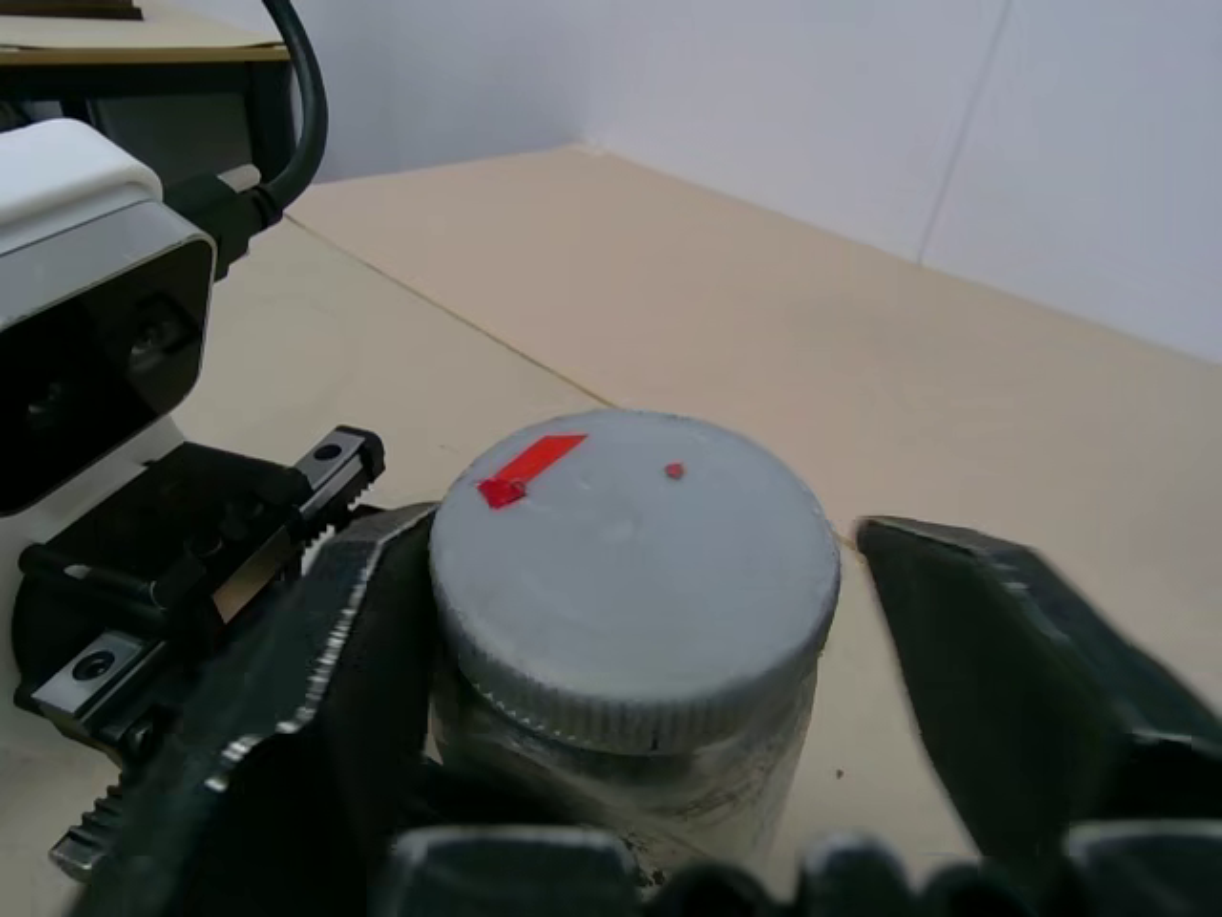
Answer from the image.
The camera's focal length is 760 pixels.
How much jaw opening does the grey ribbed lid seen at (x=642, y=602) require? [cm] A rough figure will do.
About 4 centimeters
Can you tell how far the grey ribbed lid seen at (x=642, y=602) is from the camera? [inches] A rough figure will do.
About 3 inches
